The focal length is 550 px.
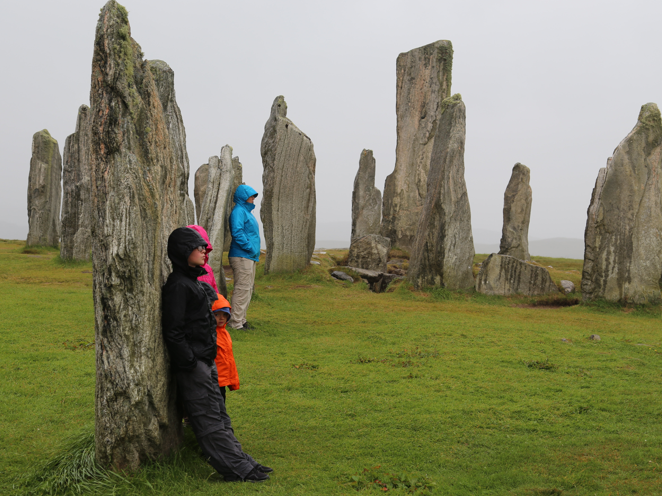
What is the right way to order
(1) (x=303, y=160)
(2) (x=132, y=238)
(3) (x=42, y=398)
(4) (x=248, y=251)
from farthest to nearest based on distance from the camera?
(1) (x=303, y=160) > (4) (x=248, y=251) > (3) (x=42, y=398) > (2) (x=132, y=238)

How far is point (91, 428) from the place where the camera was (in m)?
4.58

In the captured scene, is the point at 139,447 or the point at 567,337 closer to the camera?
the point at 139,447

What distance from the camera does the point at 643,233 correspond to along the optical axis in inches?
466

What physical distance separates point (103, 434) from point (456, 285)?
10684 mm

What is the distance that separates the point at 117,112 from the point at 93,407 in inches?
121

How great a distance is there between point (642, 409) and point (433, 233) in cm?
795

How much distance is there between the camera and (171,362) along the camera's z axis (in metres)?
4.39

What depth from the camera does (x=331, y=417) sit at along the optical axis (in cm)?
566

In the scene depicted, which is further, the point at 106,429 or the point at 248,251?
the point at 248,251

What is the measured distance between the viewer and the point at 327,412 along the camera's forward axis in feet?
18.9

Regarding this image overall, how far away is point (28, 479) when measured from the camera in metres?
4.09

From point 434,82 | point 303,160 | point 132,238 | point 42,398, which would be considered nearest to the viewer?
point 132,238

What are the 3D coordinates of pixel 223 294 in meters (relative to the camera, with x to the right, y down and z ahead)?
(-2.03, 0.87, 10.42)

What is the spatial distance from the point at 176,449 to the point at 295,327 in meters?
5.56

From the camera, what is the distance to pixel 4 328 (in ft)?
27.2

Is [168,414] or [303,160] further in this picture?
[303,160]

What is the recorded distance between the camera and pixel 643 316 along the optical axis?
1153 centimetres

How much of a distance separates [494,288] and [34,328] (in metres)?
10.1

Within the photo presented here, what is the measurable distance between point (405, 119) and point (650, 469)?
19.3 m

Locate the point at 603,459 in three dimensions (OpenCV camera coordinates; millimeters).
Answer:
(2330, 1811, 4610)

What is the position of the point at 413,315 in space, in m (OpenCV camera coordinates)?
(1.66, 1.36, 10.96)

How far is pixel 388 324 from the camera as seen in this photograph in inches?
402
